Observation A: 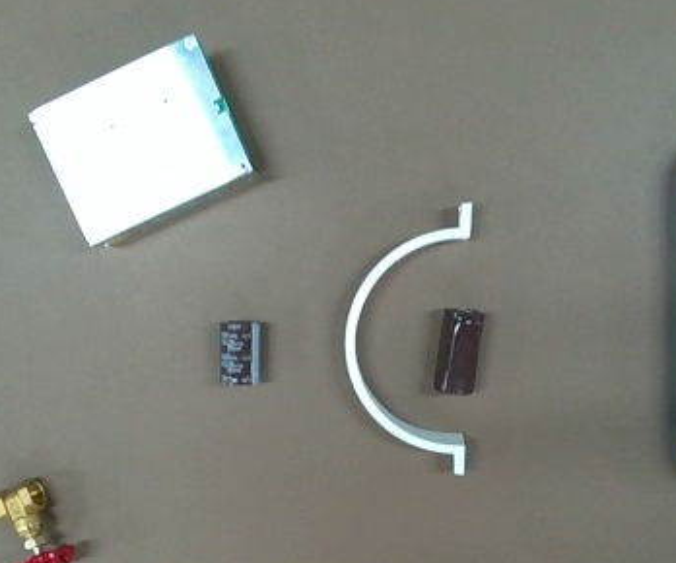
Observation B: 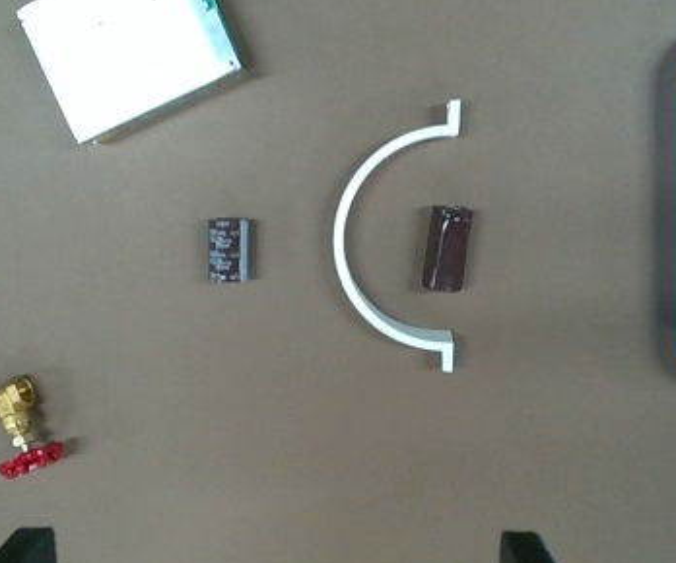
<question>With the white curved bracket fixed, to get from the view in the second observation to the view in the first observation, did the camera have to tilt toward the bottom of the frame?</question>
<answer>no</answer>
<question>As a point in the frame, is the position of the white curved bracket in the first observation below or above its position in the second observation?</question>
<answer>below</answer>
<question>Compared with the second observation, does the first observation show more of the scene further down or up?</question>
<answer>up</answer>
